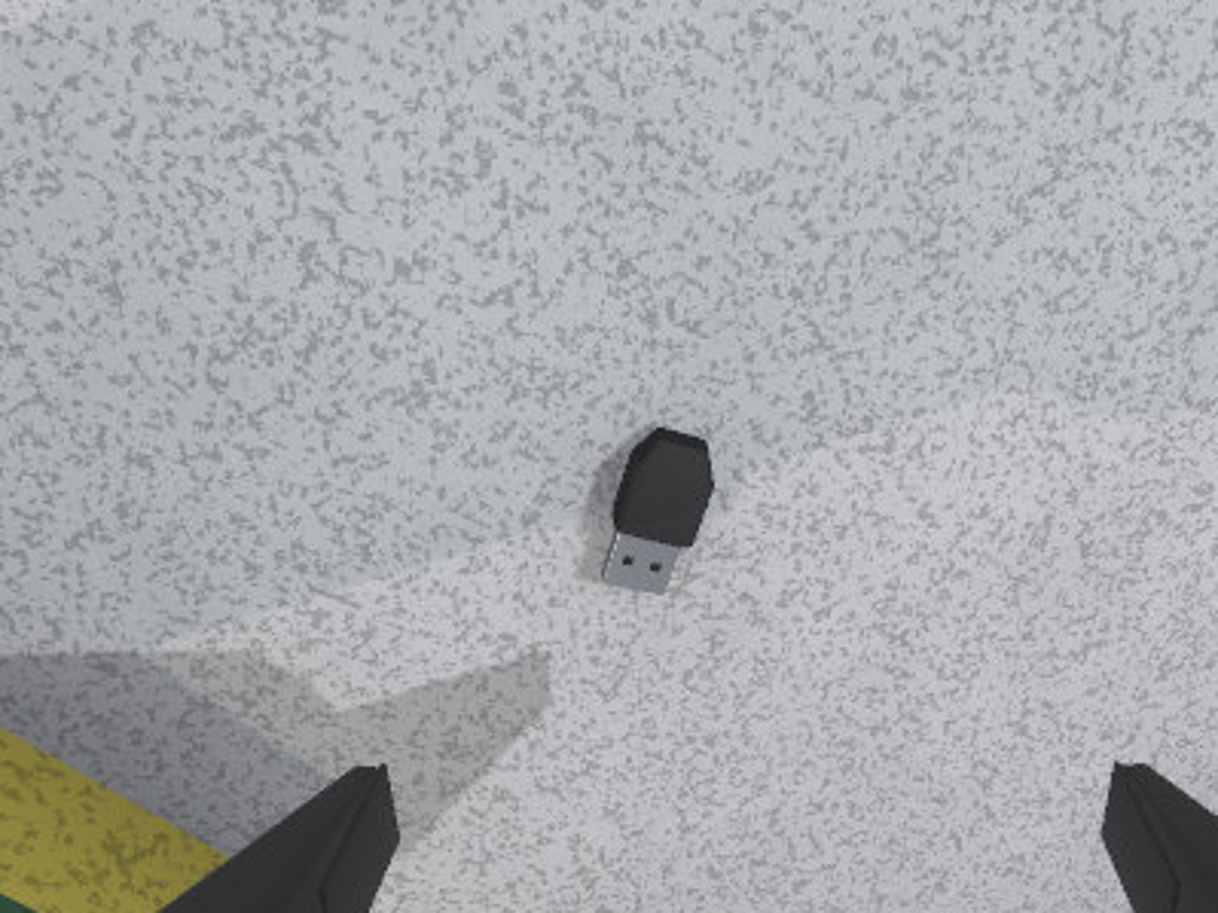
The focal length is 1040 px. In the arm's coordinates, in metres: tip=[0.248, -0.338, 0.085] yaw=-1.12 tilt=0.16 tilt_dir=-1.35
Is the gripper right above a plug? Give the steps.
Plug: pixel (657, 508)
Where the gripper would land: (681, 489)
Gap right in the image ≈ -0.005 m
Gap up in the image ≈ -0.003 m
Image right, in the arm's axes = (cos(yaw), sin(yaw)) = (cos(-1.12), sin(-1.12)) = (0.436, -0.900)
Image up, in the arm's axes = (-sin(yaw), cos(yaw)) = (0.900, 0.436)
Move = gap right · image right + gap up · image up = -0.005 · (0.436, -0.900) + (-0.003) · (0.900, 0.436) = (-0.005, 0.003) m
New position = tip + move = (0.248, -0.338) + (-0.005, 0.003) = (0.243, -0.335) m
Distance to move = √((-0.005)² + 0.003²) = 0.006 m
Lined up (within 0.02 m)? 0.006 < 0.02, so yes
